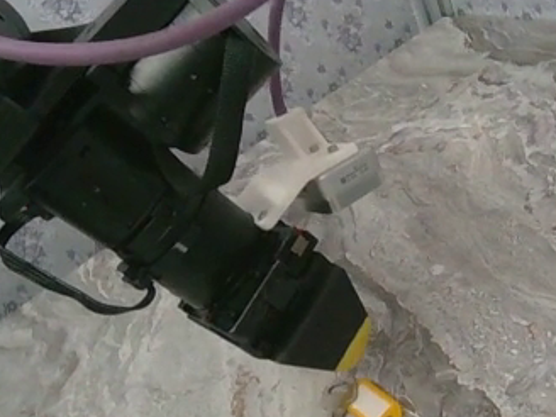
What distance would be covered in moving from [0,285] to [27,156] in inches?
19.55

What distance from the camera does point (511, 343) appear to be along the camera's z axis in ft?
1.229

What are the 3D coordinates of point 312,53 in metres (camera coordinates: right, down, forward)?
(0.045, -0.193, 0.838)

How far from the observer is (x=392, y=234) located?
515 mm

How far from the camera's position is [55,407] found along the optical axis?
52.5cm

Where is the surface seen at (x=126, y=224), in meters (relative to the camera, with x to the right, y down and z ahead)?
(-0.067, 0.008, 0.303)

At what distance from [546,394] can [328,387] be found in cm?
13.5

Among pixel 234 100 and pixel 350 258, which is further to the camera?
pixel 350 258

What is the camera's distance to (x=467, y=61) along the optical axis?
70.9 centimetres

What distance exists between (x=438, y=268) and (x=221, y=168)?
223mm

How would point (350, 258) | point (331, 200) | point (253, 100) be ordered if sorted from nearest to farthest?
point (331, 200)
point (350, 258)
point (253, 100)

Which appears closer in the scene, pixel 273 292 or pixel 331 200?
pixel 273 292

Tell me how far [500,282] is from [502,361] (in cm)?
6.8

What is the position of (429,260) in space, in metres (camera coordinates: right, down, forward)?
(0.110, 0.037, 0.469)

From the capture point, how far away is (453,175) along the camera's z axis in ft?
1.783

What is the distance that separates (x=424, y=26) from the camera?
89.6 cm

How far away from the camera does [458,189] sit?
0.524 m

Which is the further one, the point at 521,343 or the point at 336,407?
the point at 336,407

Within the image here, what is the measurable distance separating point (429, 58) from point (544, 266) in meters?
0.405

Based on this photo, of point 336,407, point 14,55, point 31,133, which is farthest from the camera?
point 336,407

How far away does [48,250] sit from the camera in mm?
743

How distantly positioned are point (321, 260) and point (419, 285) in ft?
0.446

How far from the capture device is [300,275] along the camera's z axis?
32.9 cm
